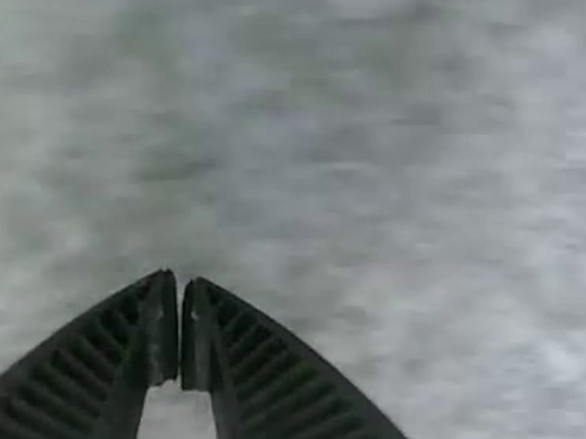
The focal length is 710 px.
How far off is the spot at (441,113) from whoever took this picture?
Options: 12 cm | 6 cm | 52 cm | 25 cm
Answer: 12 cm
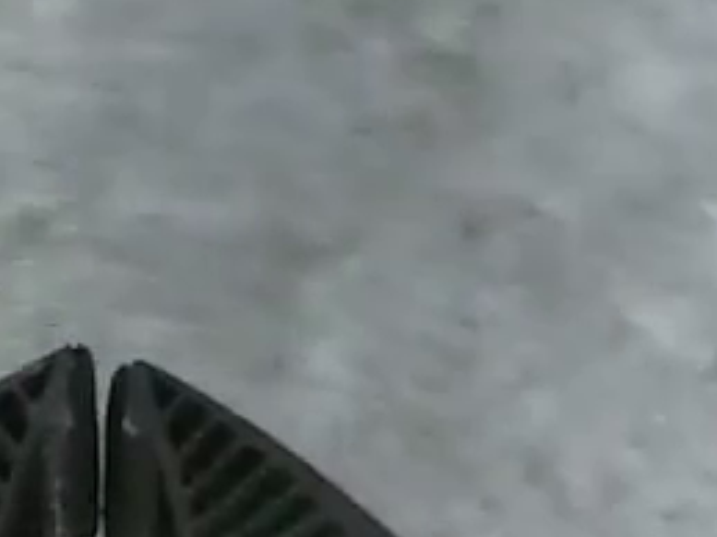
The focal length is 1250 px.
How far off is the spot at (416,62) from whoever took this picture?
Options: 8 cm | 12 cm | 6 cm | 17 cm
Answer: 17 cm
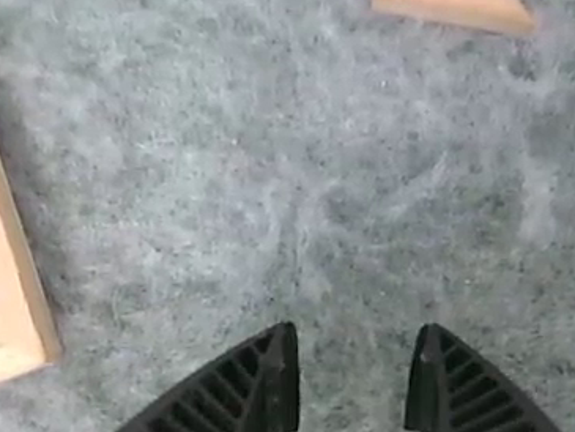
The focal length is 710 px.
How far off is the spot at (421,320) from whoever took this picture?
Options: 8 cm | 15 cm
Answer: 15 cm
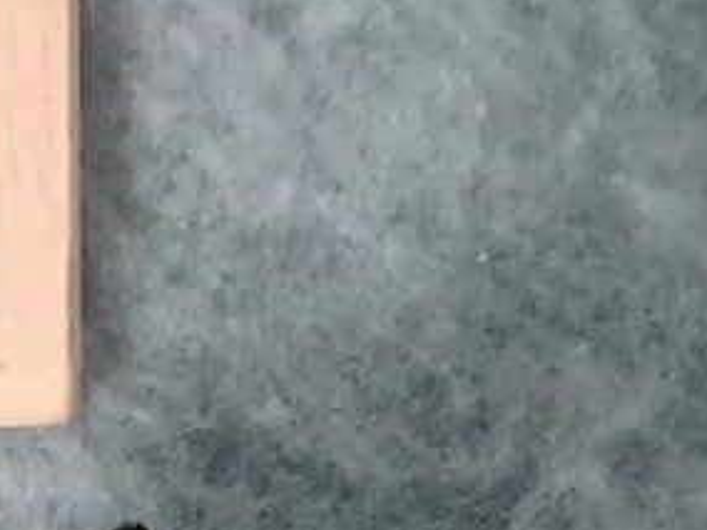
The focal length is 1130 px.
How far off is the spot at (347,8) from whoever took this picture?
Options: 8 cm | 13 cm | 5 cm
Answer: 13 cm
